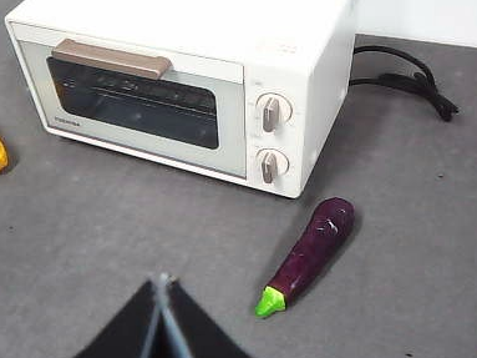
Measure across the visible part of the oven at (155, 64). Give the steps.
True size: about 41.0 cm
Opposite edges: (14, 49), (347, 85)
Size in the image = sqrt((347 - 14)^2 + (85 - 49)^2) = 335 px
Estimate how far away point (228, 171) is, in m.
0.67
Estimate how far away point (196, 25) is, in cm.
58.8
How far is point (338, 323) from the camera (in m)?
0.56
